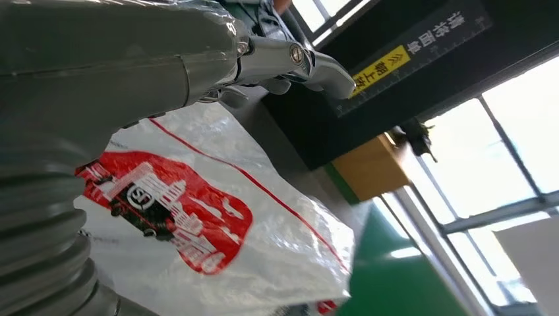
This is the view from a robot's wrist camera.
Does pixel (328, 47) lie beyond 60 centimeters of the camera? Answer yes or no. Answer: No.
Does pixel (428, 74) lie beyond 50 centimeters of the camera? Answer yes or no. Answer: No.
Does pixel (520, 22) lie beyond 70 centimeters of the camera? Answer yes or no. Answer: No.
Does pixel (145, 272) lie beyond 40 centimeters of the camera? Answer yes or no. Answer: No.
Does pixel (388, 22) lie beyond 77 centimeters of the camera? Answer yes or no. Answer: No.
